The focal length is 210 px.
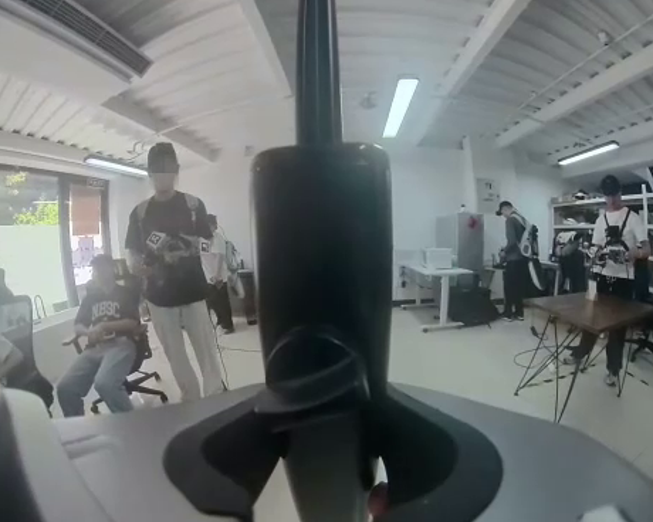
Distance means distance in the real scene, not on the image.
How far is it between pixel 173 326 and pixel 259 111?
2611mm

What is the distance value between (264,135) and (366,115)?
152.5 centimetres

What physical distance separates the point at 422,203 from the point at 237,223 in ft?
9.856

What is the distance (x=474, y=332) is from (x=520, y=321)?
887 mm

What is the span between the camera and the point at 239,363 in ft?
6.070

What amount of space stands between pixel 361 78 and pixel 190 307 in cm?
256.6

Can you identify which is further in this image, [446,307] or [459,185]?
[459,185]

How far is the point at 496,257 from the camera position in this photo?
8.831 feet

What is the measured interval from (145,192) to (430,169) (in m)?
5.184

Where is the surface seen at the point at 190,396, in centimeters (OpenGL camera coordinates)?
(-93.2, -90.0, -116.2)

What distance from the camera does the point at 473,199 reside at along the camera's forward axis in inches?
114.39

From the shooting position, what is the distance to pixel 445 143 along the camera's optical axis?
3.059 metres

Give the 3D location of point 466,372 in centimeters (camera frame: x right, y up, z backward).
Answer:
(116.6, -91.8, -145.0)

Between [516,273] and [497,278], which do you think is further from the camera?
[497,278]

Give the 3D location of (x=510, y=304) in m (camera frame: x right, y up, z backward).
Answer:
(2.530, -0.561, -2.352)

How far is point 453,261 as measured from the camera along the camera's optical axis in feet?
7.990

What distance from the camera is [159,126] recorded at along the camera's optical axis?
2129 mm

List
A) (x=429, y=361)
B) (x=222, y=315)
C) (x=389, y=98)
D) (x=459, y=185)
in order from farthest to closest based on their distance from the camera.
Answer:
(x=459, y=185), (x=222, y=315), (x=389, y=98), (x=429, y=361)

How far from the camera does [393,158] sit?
3.155 m

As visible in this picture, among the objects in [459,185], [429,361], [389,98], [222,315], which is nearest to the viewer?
[429,361]

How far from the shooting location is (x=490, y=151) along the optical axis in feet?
9.149

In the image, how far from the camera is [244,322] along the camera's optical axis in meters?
2.970
